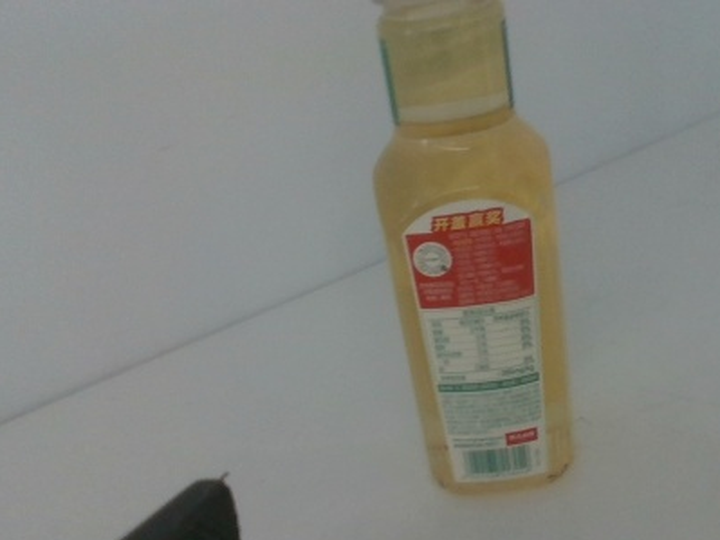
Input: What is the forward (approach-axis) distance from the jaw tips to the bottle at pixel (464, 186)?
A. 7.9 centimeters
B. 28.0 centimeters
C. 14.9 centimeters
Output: C.
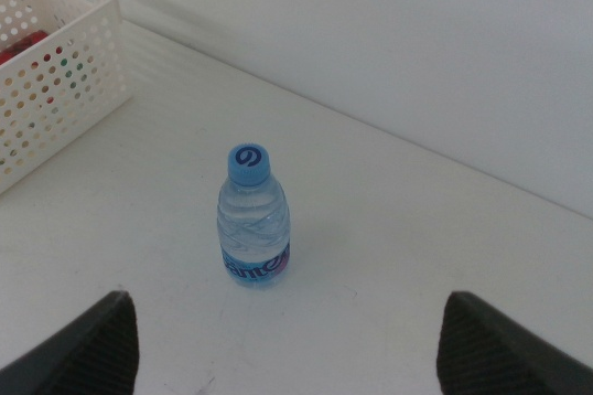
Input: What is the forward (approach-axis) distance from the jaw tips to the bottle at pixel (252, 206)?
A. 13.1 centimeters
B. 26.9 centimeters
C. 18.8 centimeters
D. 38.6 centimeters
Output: B.
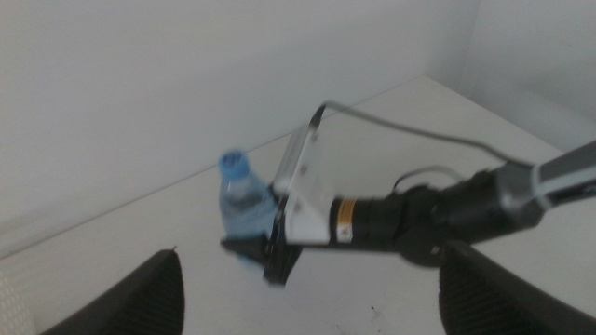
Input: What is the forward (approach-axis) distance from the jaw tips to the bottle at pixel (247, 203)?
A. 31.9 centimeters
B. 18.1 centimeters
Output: A.
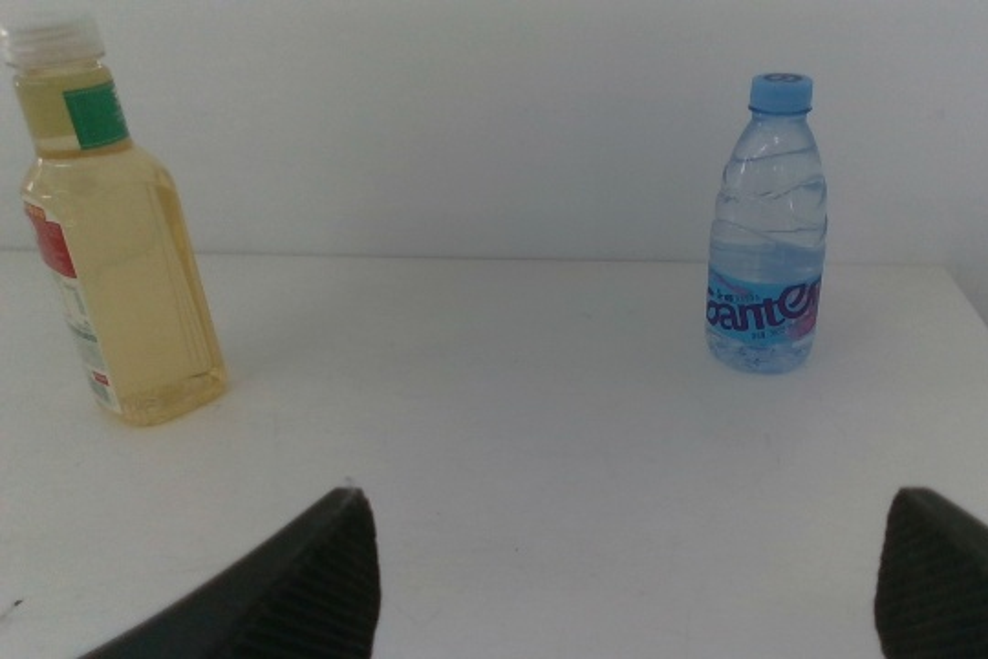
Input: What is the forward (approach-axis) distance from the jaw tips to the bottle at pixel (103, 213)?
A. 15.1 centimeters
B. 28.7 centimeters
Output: B.
